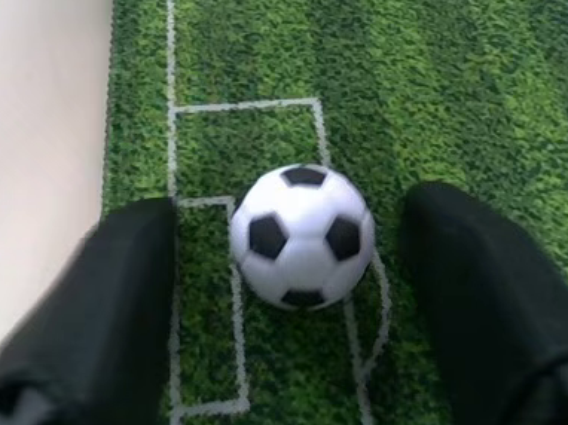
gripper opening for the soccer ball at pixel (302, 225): 21 mm
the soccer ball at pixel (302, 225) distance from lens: 83 mm
